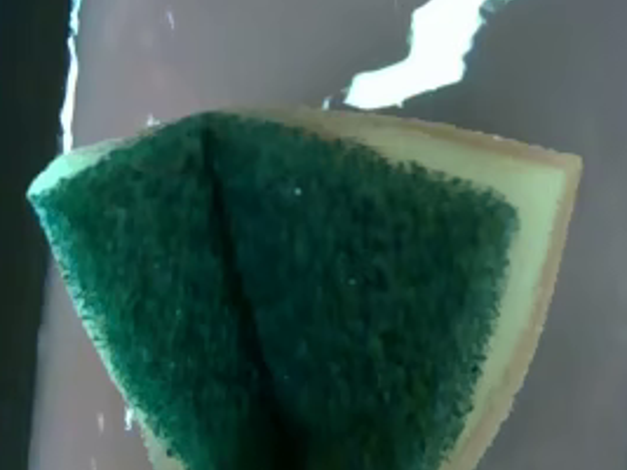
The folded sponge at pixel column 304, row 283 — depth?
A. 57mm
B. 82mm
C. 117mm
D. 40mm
B. 82mm
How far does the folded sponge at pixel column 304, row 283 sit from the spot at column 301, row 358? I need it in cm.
0.8cm
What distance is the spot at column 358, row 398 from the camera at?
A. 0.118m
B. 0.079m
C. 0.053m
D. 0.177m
B. 0.079m
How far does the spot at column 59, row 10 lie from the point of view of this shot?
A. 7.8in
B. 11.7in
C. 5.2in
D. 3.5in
A. 7.8in
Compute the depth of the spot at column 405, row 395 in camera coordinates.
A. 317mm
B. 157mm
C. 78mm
C. 78mm
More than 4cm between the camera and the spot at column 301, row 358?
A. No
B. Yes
B. Yes
